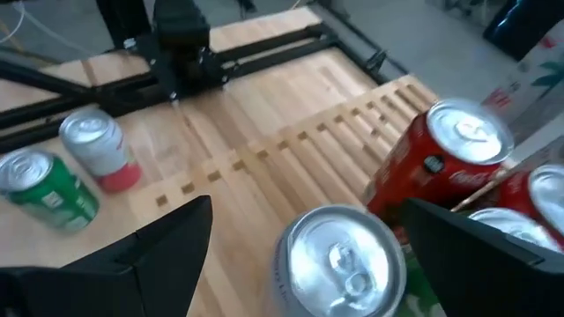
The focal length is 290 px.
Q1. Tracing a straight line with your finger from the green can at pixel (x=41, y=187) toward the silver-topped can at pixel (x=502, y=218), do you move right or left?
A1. Right

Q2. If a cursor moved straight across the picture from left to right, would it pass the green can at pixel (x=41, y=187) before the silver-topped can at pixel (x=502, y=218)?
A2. Yes

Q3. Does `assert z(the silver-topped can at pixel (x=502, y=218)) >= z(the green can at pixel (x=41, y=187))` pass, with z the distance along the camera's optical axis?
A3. No

